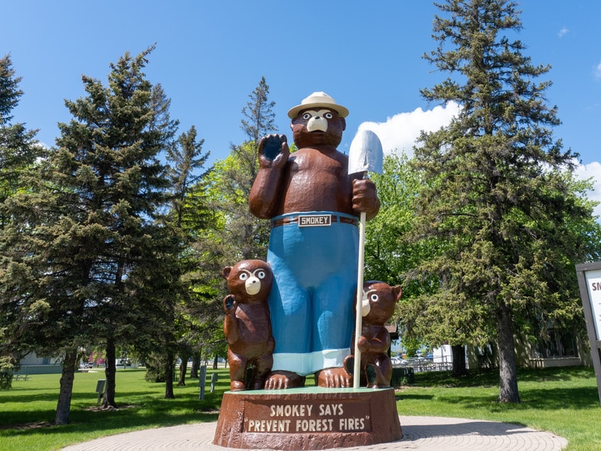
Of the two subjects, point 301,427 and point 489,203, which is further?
point 489,203

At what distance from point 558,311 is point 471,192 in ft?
12.2

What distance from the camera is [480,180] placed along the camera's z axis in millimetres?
13033

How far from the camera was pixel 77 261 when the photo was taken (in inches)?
452

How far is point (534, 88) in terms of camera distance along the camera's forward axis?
1307 cm

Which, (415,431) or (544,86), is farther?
(544,86)

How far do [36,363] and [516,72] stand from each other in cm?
5102

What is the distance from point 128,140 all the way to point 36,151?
2.94 meters

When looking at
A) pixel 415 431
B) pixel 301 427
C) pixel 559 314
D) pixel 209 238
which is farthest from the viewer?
pixel 209 238

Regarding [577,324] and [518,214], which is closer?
[577,324]

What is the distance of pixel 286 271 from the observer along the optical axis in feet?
22.5

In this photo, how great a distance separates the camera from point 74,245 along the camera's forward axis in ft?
35.7

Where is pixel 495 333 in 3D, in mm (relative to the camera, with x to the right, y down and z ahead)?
(6282, 3466, 15370)

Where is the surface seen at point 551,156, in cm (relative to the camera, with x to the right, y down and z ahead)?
(660, -181, 1251)

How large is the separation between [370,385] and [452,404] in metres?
7.81

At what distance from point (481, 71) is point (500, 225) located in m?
4.45

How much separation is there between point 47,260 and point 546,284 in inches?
444

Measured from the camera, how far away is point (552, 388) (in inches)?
601

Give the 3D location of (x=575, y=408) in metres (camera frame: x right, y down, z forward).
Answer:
(6.40, 4.26, 11.04)

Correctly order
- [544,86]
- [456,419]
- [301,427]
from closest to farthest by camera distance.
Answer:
[301,427] → [456,419] → [544,86]

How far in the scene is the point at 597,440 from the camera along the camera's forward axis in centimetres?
586

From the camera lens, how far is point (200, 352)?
50.4ft

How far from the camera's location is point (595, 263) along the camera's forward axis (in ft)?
19.7
